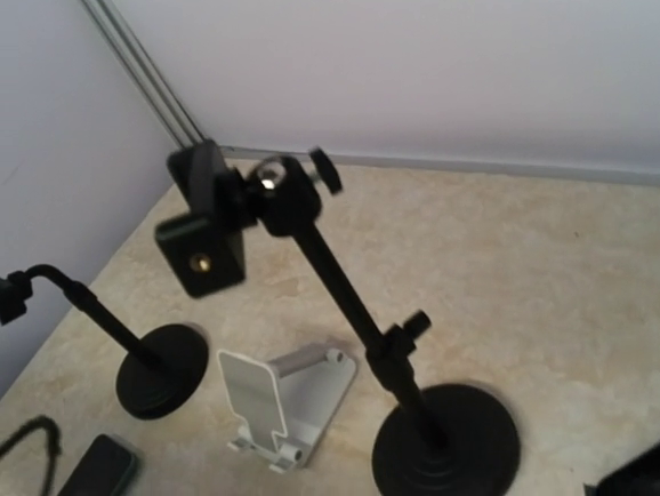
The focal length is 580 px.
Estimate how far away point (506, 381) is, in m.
0.447
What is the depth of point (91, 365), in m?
0.652
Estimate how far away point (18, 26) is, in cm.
69.1
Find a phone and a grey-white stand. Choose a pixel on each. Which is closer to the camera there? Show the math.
Phone: at (105, 470), depth ≈ 51.9 cm
Grey-white stand: at (282, 410), depth ≈ 43.1 cm
Comparison: 43.1 < 51.9
Answer: grey-white stand
